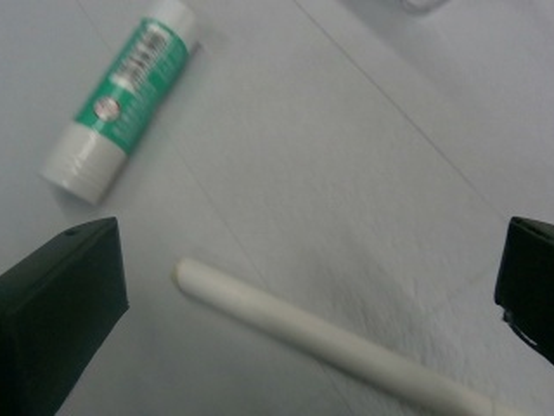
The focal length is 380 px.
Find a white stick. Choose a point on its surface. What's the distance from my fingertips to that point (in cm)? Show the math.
Where the fingertips would meet: pixel (304, 236), depth ≈ 11.2 cm
White stick: pixel (334, 345), depth ≈ 13.0 cm
Forward = object depth - fingertip depth = 13.0 - 11.2 = 1.8 cm
Right of the fingertips ≈ 1.2 cm
Down from the fingertips ≈ 3.9 cm
Total distance = √(forward² + right² + down²) = √(1.8² + 1.2² + 3.9²) = 4.5 cm
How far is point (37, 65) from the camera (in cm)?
19.4
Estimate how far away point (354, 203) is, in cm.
15.6
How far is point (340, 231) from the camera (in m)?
0.153
